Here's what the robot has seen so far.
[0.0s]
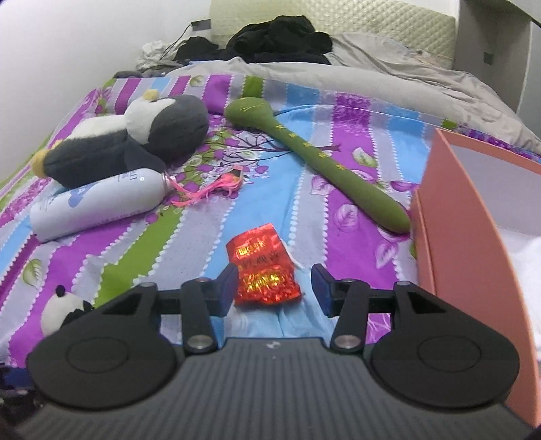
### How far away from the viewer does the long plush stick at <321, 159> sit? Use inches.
13.8 inches

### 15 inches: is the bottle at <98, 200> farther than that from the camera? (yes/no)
no

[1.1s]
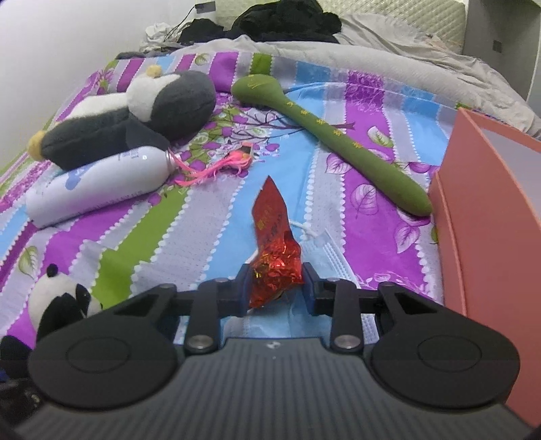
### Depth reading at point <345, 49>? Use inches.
19.4 inches

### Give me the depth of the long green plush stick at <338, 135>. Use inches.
12.6 inches

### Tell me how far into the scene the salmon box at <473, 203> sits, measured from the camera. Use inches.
6.2 inches

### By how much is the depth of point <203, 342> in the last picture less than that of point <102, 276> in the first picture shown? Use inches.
5.9 inches

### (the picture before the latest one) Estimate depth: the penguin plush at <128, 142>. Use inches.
13.2 inches

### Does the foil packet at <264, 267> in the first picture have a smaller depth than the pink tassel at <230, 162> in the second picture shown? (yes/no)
yes

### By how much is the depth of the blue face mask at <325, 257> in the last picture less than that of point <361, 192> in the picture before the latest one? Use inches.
3.5 inches

